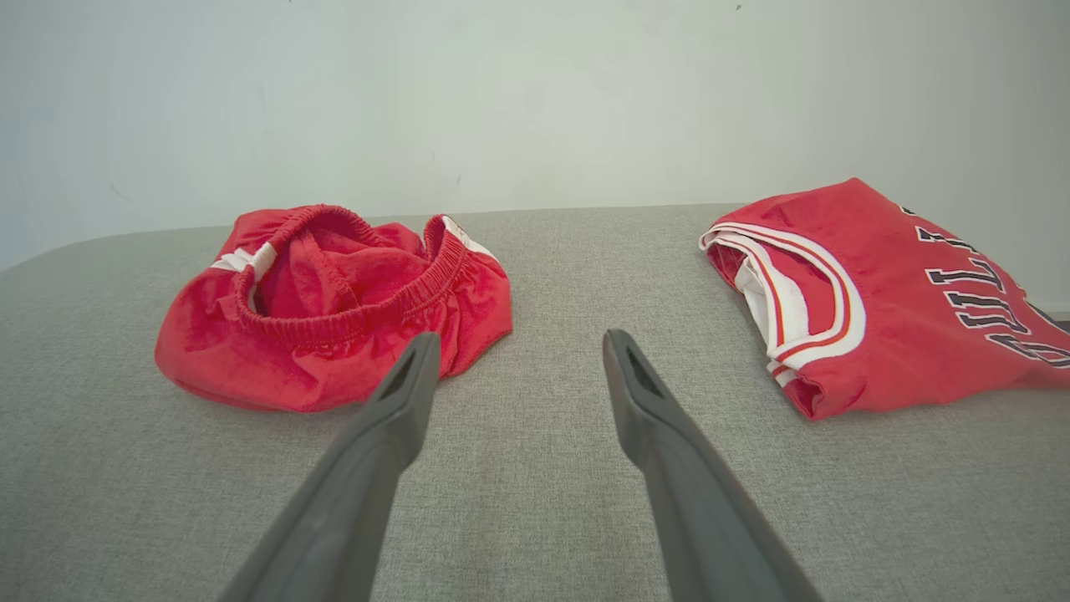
Lengthwise, the red fabric at (362, 287) comes in at around 18.8 cm.
By my estimate, the red fabric at (362, 287) is 22.3 cm from the camera.
The garment at (900, 327) is at a depth of 22.6 cm.
